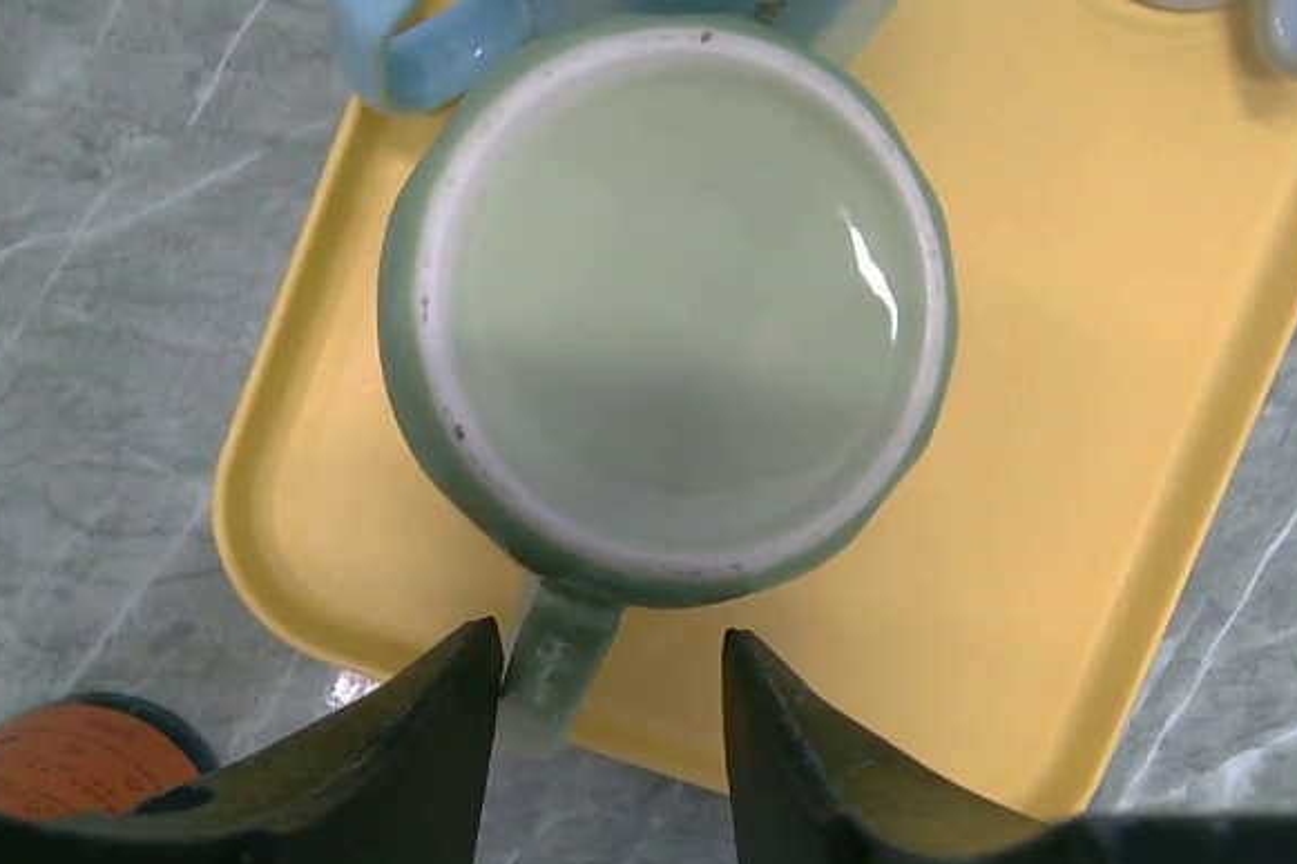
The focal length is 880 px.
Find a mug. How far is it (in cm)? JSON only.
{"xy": [670, 284], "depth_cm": 10.8}
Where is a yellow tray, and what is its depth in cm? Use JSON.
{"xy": [1146, 190], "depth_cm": 21.4}
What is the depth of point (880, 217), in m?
0.11
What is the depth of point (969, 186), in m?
0.21
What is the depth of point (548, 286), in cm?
10.5
